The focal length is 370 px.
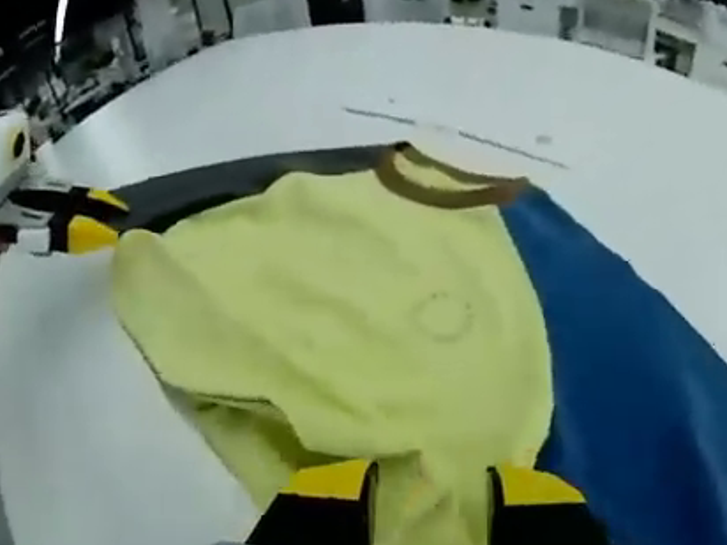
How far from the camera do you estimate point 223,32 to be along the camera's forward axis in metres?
4.671

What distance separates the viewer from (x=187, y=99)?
0.729m

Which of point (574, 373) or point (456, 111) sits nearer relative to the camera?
point (574, 373)

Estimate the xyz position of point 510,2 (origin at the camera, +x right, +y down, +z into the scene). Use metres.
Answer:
(0.776, -1.603, 1.641)

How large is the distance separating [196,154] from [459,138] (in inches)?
13.59

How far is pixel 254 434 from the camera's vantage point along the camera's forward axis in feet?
0.561

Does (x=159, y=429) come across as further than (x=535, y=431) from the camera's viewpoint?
Yes

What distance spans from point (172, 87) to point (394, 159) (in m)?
1.002

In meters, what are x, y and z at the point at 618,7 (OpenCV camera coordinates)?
(1.217, -1.408, 1.219)

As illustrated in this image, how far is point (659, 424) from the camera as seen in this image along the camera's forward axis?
129 millimetres

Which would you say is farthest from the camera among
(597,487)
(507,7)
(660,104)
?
(507,7)

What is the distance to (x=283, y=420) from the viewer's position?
17.0 centimetres

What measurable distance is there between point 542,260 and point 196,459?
23.8cm

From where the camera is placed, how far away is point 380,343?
0.196 m

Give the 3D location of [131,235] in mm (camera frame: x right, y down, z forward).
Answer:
(-204, -34, 281)

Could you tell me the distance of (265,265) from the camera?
0.848 ft

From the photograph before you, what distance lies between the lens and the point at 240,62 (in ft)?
2.975

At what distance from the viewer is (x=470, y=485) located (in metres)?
0.131

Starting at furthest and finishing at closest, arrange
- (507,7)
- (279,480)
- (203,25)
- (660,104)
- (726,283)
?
(203,25) → (507,7) → (660,104) → (726,283) → (279,480)

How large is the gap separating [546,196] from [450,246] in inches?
3.71

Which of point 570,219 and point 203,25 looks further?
point 203,25

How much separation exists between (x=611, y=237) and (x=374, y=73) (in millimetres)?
478

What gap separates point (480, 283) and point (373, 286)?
0.211 feet
